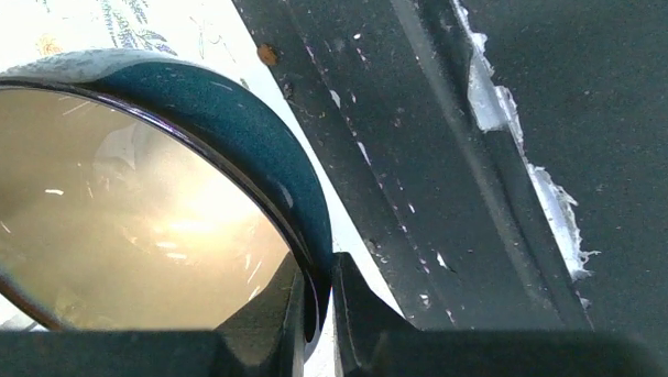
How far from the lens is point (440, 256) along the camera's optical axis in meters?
0.206

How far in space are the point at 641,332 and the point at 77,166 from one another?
0.213 m

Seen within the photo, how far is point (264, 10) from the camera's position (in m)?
0.185

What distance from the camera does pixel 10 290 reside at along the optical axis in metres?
0.166

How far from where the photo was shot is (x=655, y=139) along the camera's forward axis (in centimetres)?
14.2

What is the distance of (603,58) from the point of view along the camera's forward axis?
0.449ft

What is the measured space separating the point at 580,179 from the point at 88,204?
17.3cm

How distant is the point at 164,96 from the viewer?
0.111 m

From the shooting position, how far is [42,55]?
0.855 ft

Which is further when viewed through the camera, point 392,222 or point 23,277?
point 392,222

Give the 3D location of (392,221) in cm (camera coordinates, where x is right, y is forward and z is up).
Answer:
(2.6, 21.1, -1.5)

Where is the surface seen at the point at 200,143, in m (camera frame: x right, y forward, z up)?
(-0.030, 0.106, 0.010)

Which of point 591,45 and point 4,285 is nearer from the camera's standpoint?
point 591,45

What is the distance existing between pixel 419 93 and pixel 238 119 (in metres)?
0.078

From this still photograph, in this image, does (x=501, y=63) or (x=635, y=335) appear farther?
(x=635, y=335)

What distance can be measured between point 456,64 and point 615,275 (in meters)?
0.096

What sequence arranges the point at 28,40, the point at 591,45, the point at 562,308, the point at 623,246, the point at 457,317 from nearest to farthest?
the point at 591,45 → the point at 623,246 → the point at 562,308 → the point at 457,317 → the point at 28,40

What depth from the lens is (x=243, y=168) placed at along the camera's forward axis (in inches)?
4.32

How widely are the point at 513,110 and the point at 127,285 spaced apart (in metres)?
0.156

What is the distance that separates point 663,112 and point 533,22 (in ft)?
0.150

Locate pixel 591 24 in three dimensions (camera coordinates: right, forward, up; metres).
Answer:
(0.073, 0.134, 0.046)

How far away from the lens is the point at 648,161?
14.5cm

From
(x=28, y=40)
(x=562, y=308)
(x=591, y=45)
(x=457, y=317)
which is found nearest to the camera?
(x=591, y=45)
